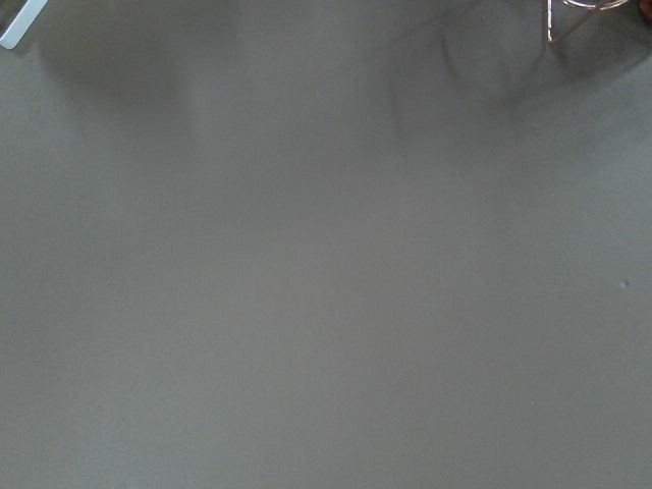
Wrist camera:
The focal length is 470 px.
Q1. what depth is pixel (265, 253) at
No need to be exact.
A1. 0.35 m

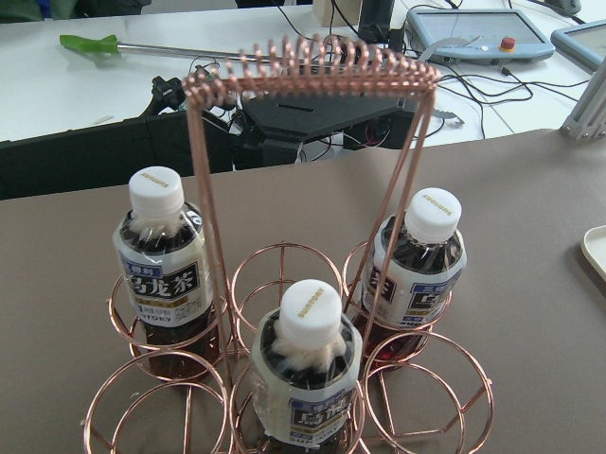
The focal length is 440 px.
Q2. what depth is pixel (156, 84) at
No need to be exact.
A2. 0.70 m

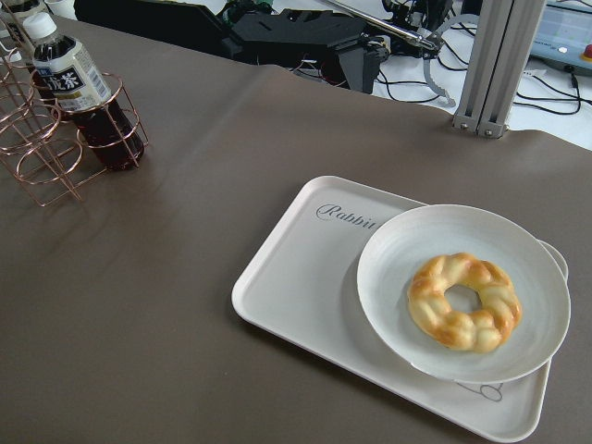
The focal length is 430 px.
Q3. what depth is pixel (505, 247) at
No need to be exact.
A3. 0.46 m

